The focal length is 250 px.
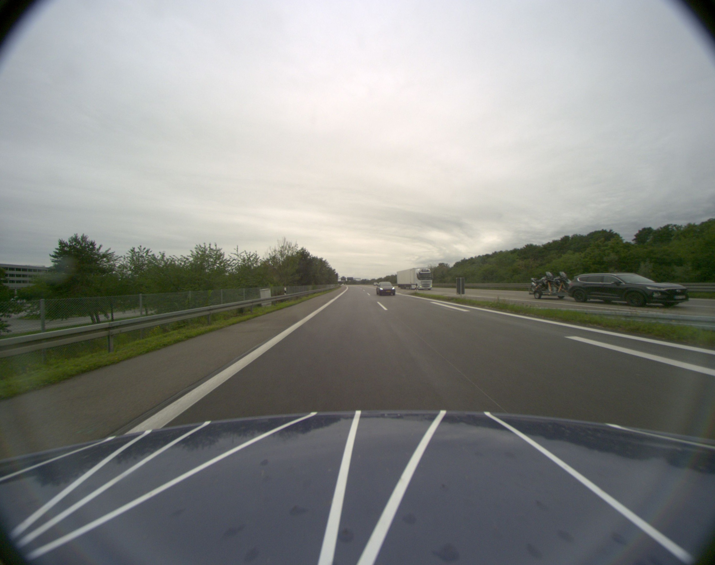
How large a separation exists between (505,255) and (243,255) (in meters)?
46.3

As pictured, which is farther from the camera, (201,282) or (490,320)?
(201,282)

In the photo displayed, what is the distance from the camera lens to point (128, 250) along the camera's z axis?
3737cm

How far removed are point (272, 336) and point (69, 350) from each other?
4440 millimetres

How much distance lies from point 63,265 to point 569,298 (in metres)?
47.1

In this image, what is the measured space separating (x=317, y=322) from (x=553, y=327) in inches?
336

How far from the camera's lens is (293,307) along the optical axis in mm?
18854

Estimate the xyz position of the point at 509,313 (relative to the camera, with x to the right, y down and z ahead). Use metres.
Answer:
(6.93, 1.31, 11.53)

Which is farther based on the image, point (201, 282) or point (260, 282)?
point (260, 282)

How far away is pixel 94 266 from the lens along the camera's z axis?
94.4 feet

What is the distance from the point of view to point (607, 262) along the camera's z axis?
23732 millimetres

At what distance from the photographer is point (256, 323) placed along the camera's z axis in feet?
36.8

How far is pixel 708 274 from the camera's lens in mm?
16814

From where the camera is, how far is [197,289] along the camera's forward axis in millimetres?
20057

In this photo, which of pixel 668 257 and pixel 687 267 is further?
pixel 668 257

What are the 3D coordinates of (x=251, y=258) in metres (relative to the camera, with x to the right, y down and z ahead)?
(-16.54, -4.21, 38.74)

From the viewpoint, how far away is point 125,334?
6.33 m

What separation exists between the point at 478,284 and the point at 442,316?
32673 millimetres

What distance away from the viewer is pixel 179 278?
21.1 m

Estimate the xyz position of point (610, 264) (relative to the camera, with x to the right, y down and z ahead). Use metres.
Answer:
(23.28, -1.89, 23.20)

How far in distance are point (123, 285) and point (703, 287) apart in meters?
58.4

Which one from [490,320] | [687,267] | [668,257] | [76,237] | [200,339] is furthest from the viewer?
[76,237]

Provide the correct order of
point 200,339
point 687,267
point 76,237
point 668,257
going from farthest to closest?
point 76,237 > point 668,257 > point 687,267 > point 200,339
